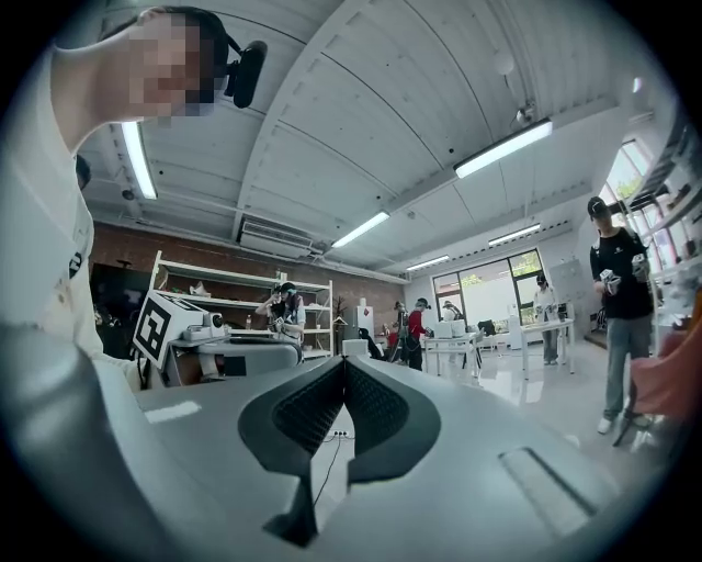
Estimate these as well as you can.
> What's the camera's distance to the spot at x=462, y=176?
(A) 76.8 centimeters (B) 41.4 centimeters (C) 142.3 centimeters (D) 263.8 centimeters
(C) 142.3 centimeters
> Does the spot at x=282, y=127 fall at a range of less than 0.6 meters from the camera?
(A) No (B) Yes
(A) No
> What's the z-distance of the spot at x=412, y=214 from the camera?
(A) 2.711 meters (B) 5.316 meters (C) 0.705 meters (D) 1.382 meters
(A) 2.711 meters
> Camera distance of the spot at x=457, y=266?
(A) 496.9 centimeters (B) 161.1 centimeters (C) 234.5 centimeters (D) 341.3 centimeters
(A) 496.9 centimeters
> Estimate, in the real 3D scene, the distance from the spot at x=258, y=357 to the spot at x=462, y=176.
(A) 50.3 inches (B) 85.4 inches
(B) 85.4 inches
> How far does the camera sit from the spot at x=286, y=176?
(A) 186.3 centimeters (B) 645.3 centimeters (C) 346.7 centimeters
(A) 186.3 centimeters
